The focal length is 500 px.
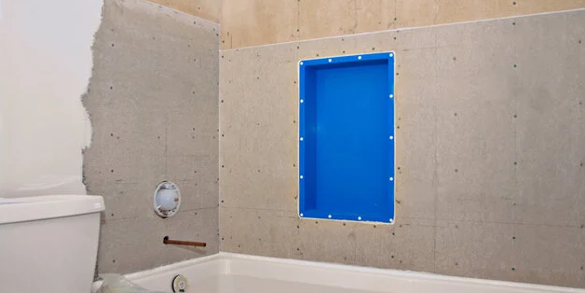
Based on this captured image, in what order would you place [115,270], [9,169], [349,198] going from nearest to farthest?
[9,169] < [115,270] < [349,198]

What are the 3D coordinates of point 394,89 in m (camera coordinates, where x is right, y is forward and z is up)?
(0.40, 2.01, 0.23)

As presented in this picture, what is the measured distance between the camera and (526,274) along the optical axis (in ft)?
5.85

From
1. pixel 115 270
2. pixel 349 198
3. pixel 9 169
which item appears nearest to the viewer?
pixel 9 169

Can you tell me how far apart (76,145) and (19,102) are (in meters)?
0.24

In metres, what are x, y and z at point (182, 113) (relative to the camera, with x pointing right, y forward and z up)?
(-0.47, 2.12, 0.14)

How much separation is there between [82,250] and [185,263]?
0.63 meters

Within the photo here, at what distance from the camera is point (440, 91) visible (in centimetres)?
193

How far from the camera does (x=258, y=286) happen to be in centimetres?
215

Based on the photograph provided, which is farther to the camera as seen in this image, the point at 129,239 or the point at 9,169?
the point at 129,239

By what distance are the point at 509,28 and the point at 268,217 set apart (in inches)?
47.9

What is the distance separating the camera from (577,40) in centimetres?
174

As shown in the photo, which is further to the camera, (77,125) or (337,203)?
(337,203)

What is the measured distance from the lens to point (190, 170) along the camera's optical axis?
2.16 metres

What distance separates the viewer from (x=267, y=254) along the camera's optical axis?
222cm

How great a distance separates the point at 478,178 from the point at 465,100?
0.29 m

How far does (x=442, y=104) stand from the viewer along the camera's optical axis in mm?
1925

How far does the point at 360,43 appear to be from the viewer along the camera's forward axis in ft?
6.83

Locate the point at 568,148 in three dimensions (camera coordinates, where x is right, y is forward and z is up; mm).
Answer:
(943, 1747, -8)

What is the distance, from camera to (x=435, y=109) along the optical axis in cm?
193

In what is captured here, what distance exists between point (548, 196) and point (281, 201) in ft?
3.39

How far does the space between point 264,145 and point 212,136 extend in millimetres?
244
